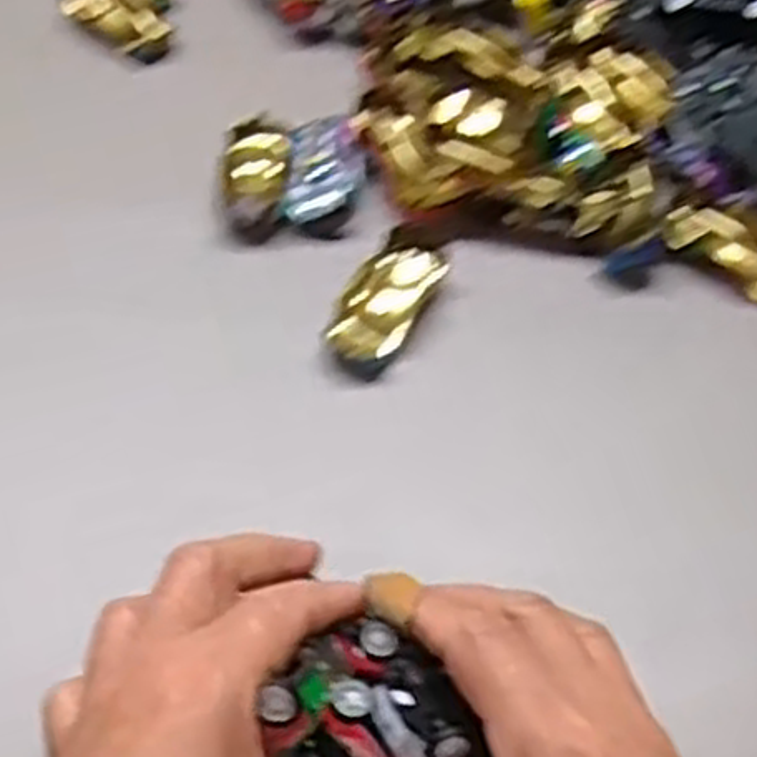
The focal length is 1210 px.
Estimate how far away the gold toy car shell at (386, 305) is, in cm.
46.9
